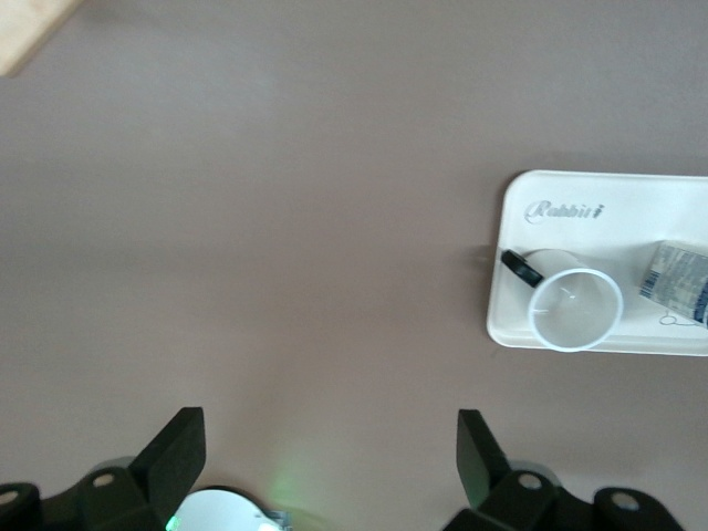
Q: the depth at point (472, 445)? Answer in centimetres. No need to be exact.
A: Approx. 13 centimetres
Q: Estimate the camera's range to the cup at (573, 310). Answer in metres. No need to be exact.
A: Approx. 0.52 metres
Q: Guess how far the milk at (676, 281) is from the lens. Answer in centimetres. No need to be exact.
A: Approx. 46 centimetres
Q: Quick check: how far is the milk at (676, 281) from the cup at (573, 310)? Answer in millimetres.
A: Approx. 108 millimetres
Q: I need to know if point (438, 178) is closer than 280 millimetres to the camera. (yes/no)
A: No
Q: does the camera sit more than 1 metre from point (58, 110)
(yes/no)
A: No
